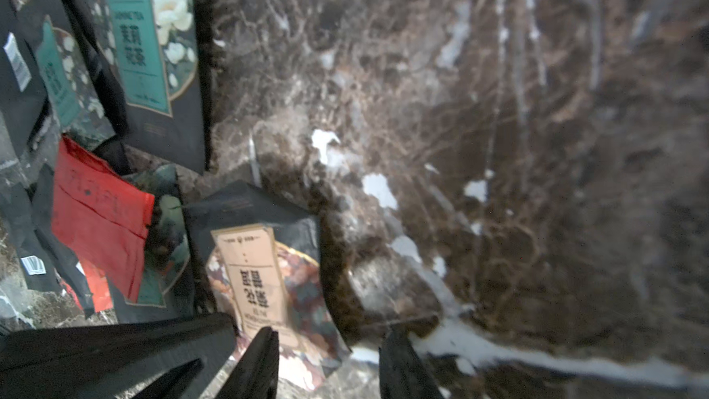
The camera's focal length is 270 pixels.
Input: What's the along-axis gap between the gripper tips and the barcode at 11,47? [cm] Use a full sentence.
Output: Projected onto the approach axis, the distance from the fingertips to the barcode at 11,47 comes to 14.4 cm.
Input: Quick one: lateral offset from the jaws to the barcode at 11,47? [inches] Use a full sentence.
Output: Lining my fingers up with the barcode at 11,47 takes a sideways move of 8.8 in to the left.
